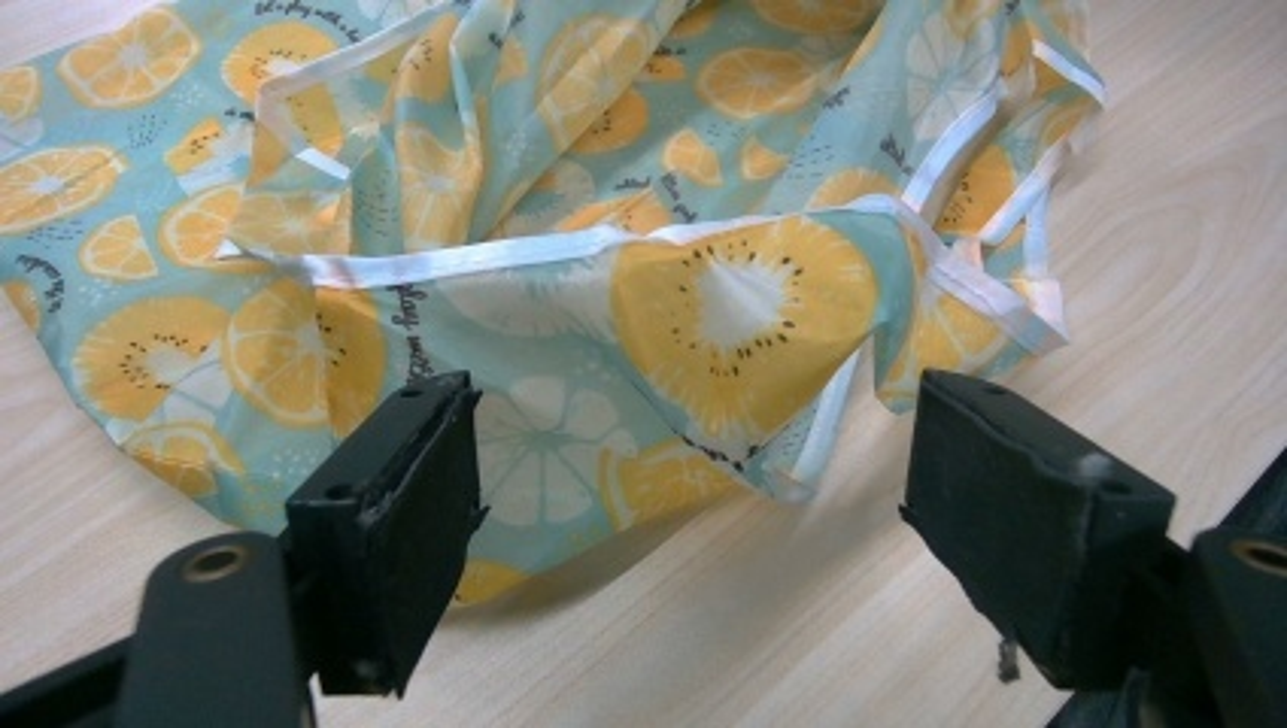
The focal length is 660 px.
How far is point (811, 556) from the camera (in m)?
0.178
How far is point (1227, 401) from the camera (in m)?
0.187
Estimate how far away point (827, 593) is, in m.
0.173
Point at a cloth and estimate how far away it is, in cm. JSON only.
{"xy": [632, 204], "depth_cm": 23.1}
